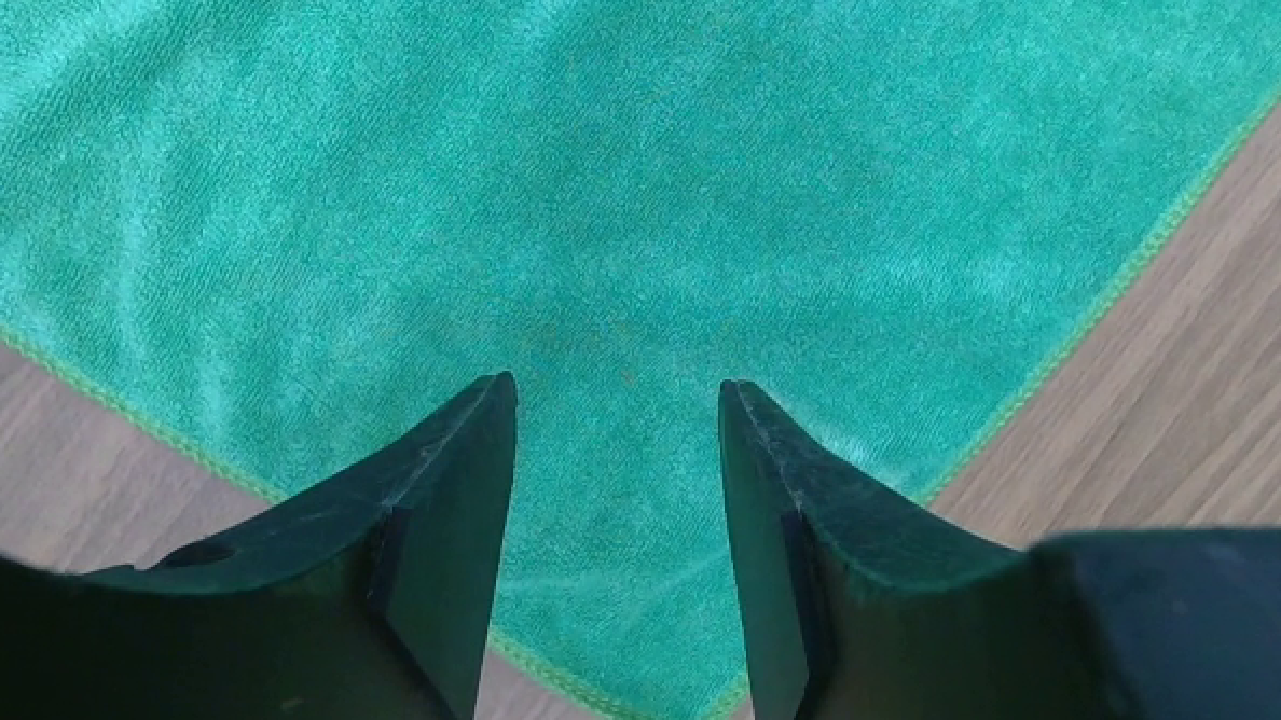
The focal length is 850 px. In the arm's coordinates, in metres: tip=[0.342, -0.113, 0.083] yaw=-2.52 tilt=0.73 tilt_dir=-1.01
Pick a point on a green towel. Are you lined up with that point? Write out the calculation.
Green towel: at (376, 89)
Spot straight below the gripper: (611, 322)
Gap right in the image ≈ -0.055 m
Gap up in the image ≈ 0.058 m
Image right, in the arm's axes = (cos(yaw), sin(yaw)) = (cos(-2.52), sin(-2.52)) = (-0.813, -0.582)
Image up, in the arm's axes = (-sin(yaw), cos(yaw)) = (0.582, -0.813)
Move = gap right × image right + gap up × image up = -0.055 × (-0.813, -0.582) + 0.058 × (0.582, -0.813) = (0.078, -0.015) m
Goal = tip + move = (0.342, -0.113) + (0.078, -0.015) = (0.420, -0.128) m
Distance to move = √(0.078² + (-0.015)²) = 0.079 m
Lined up (within 0.02 m)? 0.079 ≥ 0.02, so no
